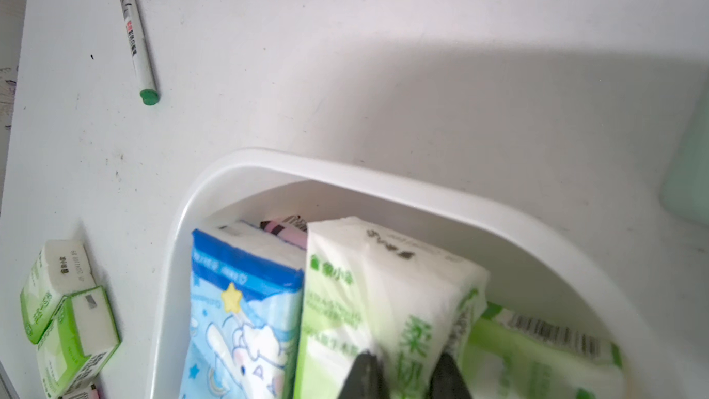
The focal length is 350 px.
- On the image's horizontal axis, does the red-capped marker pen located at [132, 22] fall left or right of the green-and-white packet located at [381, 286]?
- left
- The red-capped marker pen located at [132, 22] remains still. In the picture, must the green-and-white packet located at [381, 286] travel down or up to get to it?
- up
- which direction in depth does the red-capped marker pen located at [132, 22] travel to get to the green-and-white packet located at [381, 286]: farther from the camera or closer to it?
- closer
